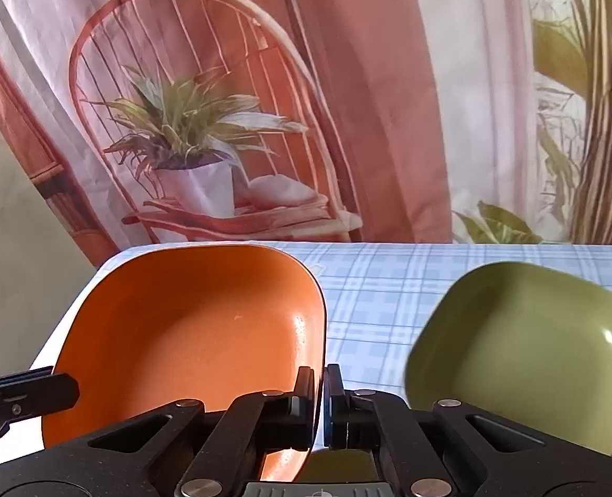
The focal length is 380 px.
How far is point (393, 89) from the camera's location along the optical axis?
0.350 metres

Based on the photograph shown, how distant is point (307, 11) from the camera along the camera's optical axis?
0.317 meters

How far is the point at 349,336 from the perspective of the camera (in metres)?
0.301

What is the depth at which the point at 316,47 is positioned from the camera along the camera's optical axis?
0.343m

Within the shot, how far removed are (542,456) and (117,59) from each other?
0.553 m

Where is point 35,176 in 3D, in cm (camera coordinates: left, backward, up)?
(60.4, -71.2, 17.4)

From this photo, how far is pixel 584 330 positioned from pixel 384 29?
0.296m

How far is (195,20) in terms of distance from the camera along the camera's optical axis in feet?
1.164

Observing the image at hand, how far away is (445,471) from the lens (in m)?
0.058

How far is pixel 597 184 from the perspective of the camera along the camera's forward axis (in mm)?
315

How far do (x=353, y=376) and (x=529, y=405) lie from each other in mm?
128

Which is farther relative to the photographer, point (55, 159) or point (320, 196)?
point (55, 159)

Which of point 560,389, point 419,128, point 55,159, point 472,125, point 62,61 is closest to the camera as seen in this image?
point 560,389

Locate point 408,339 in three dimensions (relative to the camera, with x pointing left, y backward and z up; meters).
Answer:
(-0.077, -0.280, -0.068)

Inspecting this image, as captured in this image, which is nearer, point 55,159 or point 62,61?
point 62,61

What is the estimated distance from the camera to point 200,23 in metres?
0.357

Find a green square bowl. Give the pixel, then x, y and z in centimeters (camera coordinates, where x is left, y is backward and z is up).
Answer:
(529, 351), at (-15.7, -23.5, -7.0)

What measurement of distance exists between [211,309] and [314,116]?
27.8cm

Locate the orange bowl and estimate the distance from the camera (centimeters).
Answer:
[189,330], 18.5 centimeters
